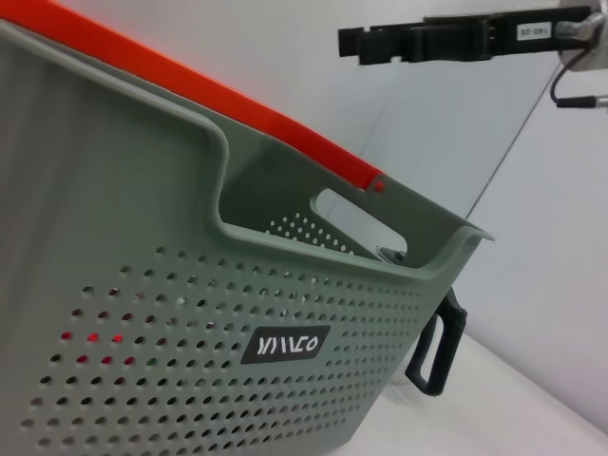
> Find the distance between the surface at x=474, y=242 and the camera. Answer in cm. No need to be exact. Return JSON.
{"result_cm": 38}
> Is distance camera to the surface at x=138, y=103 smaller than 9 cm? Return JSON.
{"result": false}
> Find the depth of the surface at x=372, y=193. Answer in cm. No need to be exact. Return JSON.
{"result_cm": 50}
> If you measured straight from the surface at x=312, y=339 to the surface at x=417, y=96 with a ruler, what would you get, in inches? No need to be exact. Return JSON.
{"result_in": 19}
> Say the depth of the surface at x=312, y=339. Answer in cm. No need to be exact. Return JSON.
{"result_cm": 31}
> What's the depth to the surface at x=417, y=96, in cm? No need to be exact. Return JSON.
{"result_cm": 71}
